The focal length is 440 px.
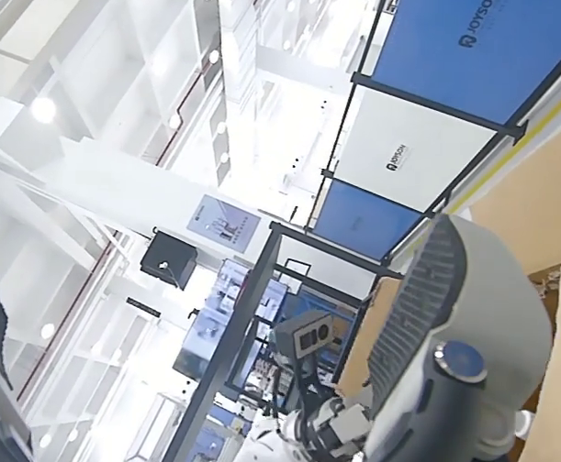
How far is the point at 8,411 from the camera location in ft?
0.246

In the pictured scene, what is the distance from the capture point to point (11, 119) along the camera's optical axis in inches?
118.42

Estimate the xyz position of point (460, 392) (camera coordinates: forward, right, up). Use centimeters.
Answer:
(7.6, 2.8, -2.6)

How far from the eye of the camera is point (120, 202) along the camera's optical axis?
12.349 feet

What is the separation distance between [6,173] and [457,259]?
4125 millimetres

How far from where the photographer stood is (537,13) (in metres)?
2.294

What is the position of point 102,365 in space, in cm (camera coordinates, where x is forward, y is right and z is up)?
(585.0, -242.0, -186.5)

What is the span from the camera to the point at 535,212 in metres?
0.446

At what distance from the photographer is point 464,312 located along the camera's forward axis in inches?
3.32

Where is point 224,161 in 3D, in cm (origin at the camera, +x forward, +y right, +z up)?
(669.6, -89.5, 98.4)

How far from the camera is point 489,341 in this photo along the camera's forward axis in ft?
0.274

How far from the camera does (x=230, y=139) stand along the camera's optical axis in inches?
261.50

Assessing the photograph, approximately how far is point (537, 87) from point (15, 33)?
371.5 centimetres

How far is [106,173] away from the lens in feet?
12.467

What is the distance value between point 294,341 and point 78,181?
3.778m
